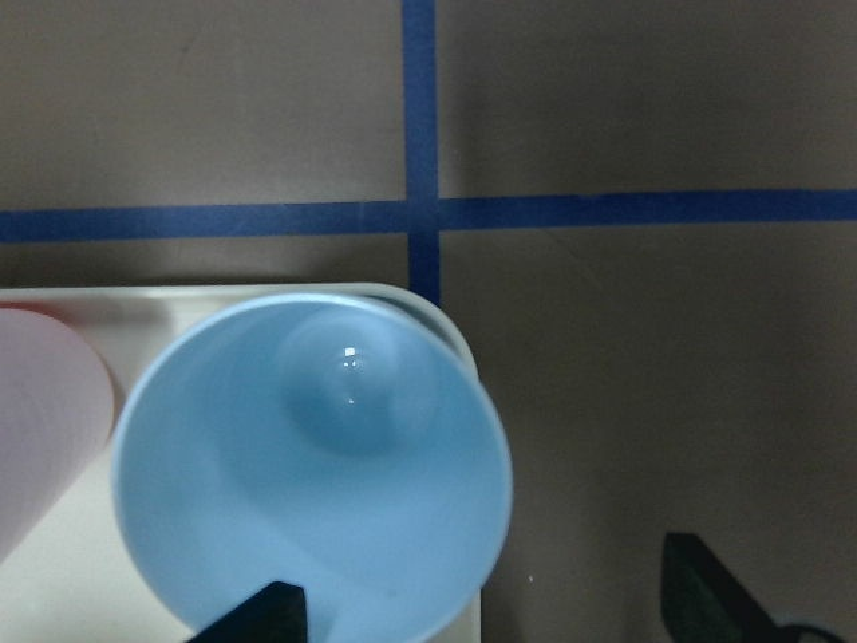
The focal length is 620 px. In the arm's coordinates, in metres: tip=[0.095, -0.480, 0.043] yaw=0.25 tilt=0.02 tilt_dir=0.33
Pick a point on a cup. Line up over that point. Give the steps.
Cup: pixel (311, 445)
Spot straight below the gripper: (467, 479)
Gap right in the image ≈ -0.051 m
Gap up in the image ≈ 0.016 m
Image right, in the arm's axes = (cos(yaw), sin(yaw)) = (cos(0.25), sin(0.25)) = (0.969, 0.247)
Image up, in the arm's axes = (-sin(yaw), cos(yaw)) = (-0.247, 0.969)
Move = gap right × image right + gap up × image up = -0.051 × (0.969, 0.247) + 0.016 × (-0.247, 0.969) = (-0.053, 0.003) m
New position = tip + move = (0.095, -0.480) + (-0.053, 0.003) = (0.042, -0.477) m
Distance to move = √((-0.053)² + 0.003²) = 0.053 m
Lined up already (within 0.02 m)? 0.053 ≥ 0.02, so no
